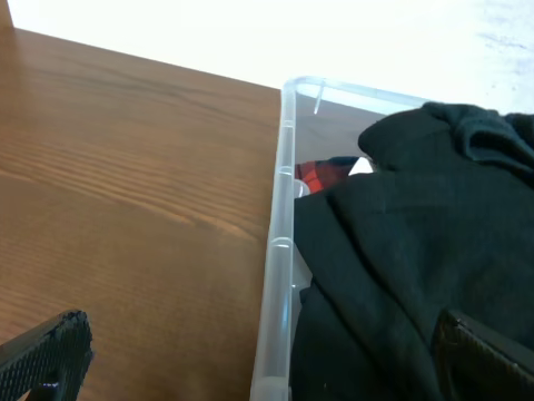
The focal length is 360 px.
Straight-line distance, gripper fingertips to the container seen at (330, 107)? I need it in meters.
About 0.238m straight-line.

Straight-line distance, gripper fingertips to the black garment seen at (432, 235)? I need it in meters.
About 0.100m straight-line.

